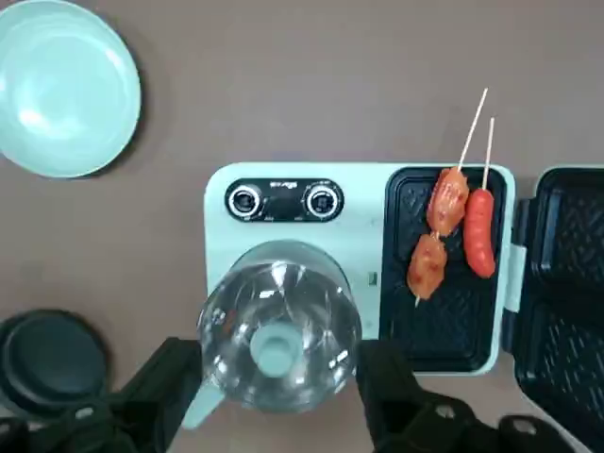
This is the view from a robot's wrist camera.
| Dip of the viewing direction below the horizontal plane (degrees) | 81 |
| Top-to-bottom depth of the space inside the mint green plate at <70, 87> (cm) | 1.4 |
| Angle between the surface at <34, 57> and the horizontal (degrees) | 5 |
